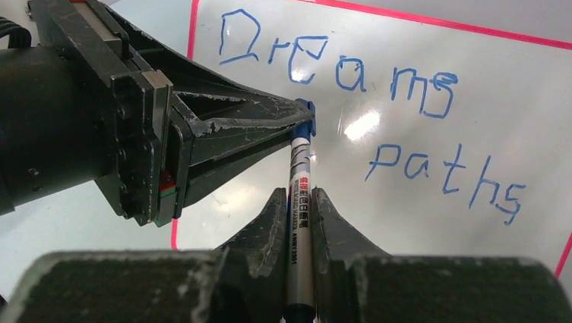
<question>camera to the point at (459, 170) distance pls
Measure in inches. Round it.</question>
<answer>I'd say 12 inches.</answer>
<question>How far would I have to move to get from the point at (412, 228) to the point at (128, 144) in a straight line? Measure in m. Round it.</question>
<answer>~0.30 meters</answer>
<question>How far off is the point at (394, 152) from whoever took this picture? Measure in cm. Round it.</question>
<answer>32 centimeters from the camera.</answer>
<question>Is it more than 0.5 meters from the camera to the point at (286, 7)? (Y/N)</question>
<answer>N</answer>
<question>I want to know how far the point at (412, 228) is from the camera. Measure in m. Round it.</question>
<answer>Roughly 0.34 meters from the viewpoint.</answer>
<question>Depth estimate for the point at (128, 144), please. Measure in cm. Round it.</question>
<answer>Around 12 centimeters.</answer>
